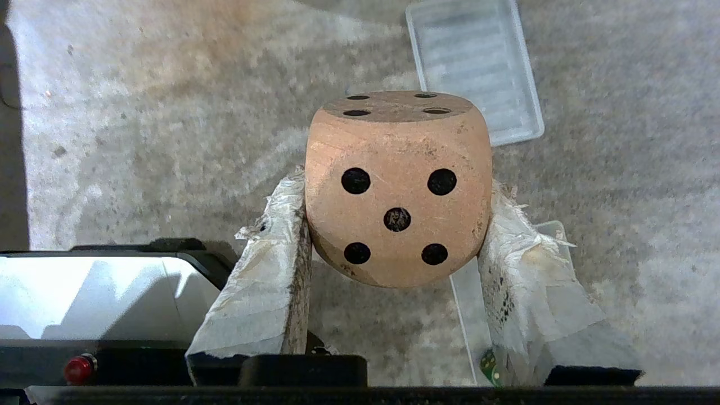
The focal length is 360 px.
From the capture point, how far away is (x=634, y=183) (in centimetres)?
59.6

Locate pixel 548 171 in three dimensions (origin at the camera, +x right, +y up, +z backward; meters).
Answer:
(0.320, 0.057, -0.606)

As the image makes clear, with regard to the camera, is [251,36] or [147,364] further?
[251,36]

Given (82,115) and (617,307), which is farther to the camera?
(82,115)

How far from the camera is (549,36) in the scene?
615mm

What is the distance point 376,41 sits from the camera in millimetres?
636

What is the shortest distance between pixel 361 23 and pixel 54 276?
1.901ft

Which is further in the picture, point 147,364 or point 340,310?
point 340,310

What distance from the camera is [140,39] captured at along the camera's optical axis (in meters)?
0.669

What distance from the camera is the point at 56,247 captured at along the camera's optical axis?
2.184 feet

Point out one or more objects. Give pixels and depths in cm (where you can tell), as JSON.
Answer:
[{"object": "clear box", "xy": [467, 304]}, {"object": "flat ribbed translucent lid", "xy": [475, 62], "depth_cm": 62.0}, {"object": "beige die", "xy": [399, 188]}]

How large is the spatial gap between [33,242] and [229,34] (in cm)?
53.1

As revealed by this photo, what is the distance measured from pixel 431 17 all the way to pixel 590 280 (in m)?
0.525

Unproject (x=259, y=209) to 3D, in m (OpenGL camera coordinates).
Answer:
(-0.178, -0.007, -0.640)

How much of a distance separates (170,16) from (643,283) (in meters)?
0.956

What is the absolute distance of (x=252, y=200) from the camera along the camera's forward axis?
2.106ft

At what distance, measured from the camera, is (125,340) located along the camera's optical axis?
0.388 metres

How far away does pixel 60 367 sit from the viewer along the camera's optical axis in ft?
1.292
